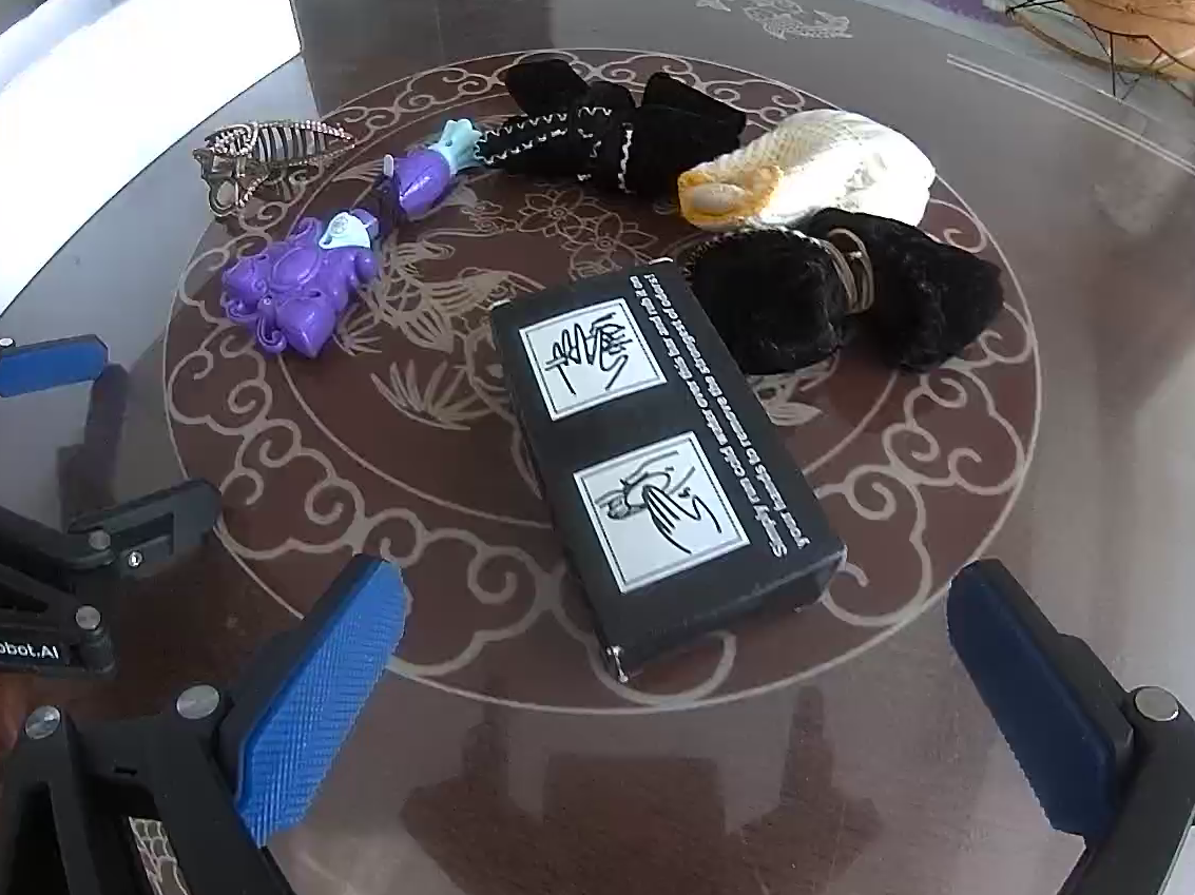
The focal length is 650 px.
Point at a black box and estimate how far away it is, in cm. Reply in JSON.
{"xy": [687, 519], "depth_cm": 14.3}
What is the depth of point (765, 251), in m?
0.19
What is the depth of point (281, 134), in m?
0.26
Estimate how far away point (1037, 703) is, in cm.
7.3
